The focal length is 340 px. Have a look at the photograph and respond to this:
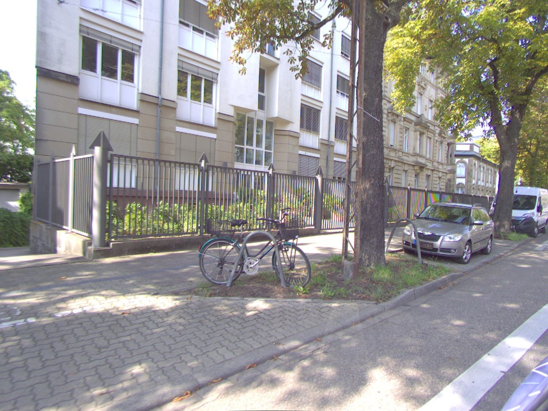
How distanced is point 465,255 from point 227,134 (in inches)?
447

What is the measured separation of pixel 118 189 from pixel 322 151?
13255mm

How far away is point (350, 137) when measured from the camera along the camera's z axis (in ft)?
18.7

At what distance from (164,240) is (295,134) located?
13646 mm

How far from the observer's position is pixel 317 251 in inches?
327

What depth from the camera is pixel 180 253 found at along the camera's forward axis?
7304 mm

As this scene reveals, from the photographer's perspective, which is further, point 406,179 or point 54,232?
point 406,179

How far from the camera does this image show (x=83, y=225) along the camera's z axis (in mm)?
7547

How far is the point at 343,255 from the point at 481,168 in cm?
5471

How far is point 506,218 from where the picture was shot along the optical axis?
15.0 meters

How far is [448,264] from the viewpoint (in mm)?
8304

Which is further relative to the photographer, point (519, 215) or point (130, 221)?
point (519, 215)

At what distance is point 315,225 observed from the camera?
1215 centimetres

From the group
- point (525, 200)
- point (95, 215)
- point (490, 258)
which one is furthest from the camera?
point (525, 200)

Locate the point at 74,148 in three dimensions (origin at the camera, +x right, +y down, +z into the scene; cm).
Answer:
(-478, -132, 807)

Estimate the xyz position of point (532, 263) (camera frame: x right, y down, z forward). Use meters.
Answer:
(6.72, 1.45, 8.92)

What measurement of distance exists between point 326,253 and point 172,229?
4581mm

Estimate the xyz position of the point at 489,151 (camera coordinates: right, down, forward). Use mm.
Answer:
(44193, -10758, 70176)

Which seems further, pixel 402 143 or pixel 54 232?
pixel 402 143

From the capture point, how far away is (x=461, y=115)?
17.1m

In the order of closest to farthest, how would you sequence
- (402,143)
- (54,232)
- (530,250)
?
(54,232)
(530,250)
(402,143)

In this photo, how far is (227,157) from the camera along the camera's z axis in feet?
53.8

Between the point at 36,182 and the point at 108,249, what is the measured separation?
5855mm
